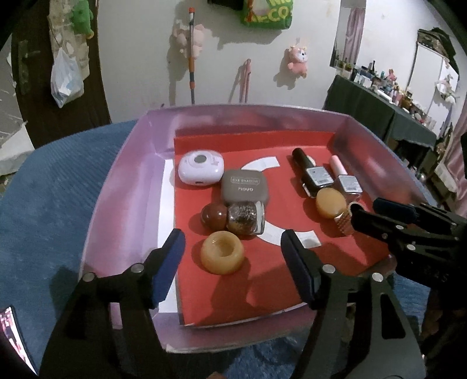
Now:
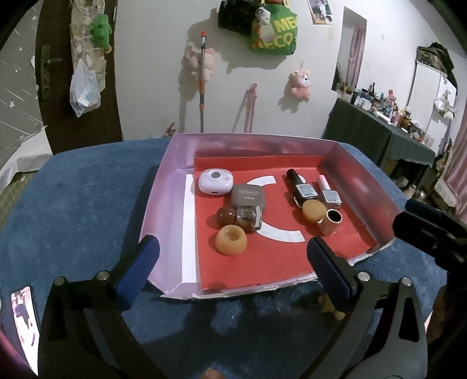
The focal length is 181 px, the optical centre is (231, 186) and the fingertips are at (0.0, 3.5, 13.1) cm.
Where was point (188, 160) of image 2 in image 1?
[168, 141]
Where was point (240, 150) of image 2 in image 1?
[233, 126]
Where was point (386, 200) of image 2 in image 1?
[407, 185]
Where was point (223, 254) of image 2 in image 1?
[211, 272]
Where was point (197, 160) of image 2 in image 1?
[178, 140]
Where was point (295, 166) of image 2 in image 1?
[301, 145]
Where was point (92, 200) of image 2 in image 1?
[60, 200]
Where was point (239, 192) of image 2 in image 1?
[232, 182]
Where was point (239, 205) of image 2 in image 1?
[232, 200]
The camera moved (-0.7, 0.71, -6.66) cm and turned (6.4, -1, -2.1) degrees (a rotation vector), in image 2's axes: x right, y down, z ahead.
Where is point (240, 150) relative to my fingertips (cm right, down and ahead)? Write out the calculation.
Match in image 1: (233, 126)
Lens distortion: small
With the camera's turn undone = (233, 126) rotated by (-6.4, 1, 2.1) degrees = (238, 148)
Parallax in x = 238 - 240 = -2 px, too small to triangulate
Depth by eye ~ 30.4 cm
Right of the camera = (x - centre x) * depth / focal length = (240 - 231) * 30.4 / 181 = 1.5 cm
Down from the camera = (y - centre y) * depth / focal length = (150 - 186) * 30.4 / 181 = -6.0 cm
From the fingertips = (right, down, depth) - fingertips = (1.5, -6.0, 30.4) - (0.0, 3.5, 13.1) = (1.5, -9.5, 17.3) cm
Between the fingers? no
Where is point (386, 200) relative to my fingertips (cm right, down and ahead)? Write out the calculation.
Match in image 1: (407, 185)
Lens distortion: too large to triangulate
Depth by eye ~ 19.9 cm
Right of the camera ~ 23.5 cm
Down from the camera ~ 2.1 cm
From the fingertips = (right, down, depth) - fingertips = (23.5, 2.1, 19.9) - (0.0, 3.5, 13.1) = (23.5, -1.4, 6.8) cm
Between the fingers? no
